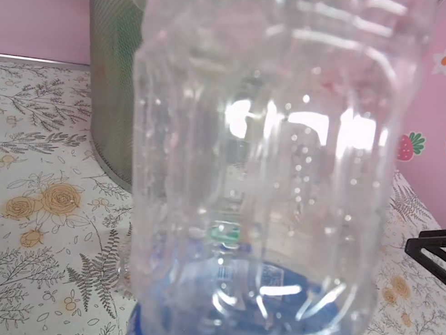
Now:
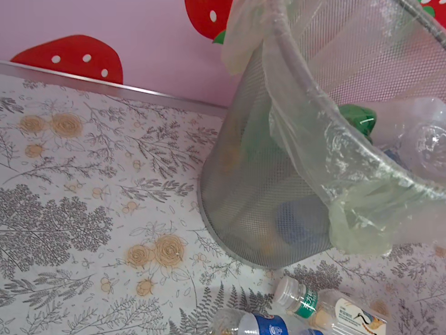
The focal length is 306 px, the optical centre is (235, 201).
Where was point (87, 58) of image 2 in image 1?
out of view
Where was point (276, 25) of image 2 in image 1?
out of view
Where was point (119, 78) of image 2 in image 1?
out of view
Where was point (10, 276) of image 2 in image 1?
out of view
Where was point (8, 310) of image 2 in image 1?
out of view
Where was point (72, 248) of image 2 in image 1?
out of view
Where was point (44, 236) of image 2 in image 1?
out of view
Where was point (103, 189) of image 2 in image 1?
out of view
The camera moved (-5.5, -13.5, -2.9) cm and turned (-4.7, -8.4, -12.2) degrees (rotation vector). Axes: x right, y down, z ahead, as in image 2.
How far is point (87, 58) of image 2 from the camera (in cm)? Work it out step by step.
Same point in image 1: out of view, so can't triangulate
Estimated depth ≈ 46.8 cm
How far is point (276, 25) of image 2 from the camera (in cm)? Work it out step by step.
Same point in image 1: out of view, so can't triangulate
Estimated depth ≈ 22.6 cm
